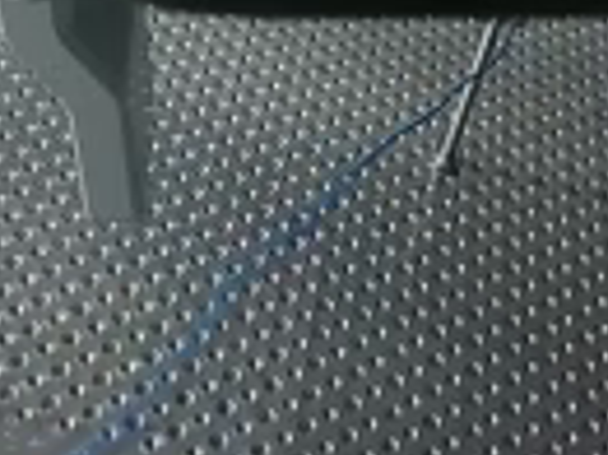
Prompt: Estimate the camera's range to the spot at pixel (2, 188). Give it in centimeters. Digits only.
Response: 74.5

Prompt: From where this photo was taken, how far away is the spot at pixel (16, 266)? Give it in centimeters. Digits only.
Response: 70.8

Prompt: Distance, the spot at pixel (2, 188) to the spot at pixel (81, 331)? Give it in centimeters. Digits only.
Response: 10.5

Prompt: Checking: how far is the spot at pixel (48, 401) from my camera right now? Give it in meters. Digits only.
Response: 0.653

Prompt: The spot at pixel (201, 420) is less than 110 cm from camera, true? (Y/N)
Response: Y.

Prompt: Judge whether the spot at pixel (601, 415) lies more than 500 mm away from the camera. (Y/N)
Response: Y.

